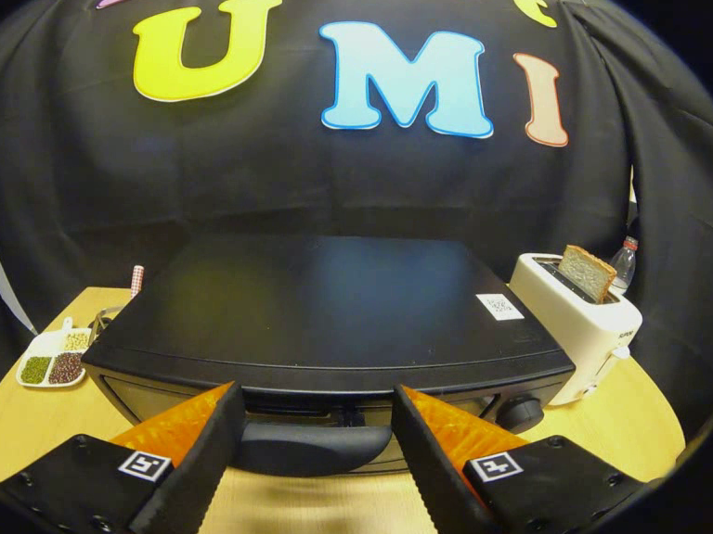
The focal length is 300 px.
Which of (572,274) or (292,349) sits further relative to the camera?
(572,274)

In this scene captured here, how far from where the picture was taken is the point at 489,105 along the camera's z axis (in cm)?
49.8

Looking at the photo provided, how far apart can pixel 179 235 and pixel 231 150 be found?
8.12 inches

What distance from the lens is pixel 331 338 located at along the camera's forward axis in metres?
0.167

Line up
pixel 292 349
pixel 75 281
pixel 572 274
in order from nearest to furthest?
pixel 292 349, pixel 572 274, pixel 75 281

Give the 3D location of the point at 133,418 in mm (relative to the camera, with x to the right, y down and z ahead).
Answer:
(-156, 127, 140)

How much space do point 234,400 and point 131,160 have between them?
55.6cm

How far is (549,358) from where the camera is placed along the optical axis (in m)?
0.159

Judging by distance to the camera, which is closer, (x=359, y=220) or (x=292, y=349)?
(x=292, y=349)

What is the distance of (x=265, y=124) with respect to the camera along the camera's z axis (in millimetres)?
452

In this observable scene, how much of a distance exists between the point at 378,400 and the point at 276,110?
0.523 metres

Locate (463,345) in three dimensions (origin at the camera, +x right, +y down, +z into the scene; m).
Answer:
(0.066, 0.054, 0.169)

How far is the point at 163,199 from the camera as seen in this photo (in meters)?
0.456

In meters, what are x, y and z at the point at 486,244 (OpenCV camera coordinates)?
(0.297, -0.059, 0.637)

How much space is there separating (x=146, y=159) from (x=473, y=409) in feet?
2.039

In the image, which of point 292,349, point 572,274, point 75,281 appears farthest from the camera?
point 75,281

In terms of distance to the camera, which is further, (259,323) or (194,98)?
(194,98)

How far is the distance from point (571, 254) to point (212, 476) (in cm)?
47.5

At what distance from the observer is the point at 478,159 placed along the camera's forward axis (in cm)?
55.0

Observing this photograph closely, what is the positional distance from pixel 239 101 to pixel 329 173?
9.05 inches

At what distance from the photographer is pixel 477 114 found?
0.505 m

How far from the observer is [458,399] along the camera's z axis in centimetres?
14.1

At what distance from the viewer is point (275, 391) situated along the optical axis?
12.6 centimetres
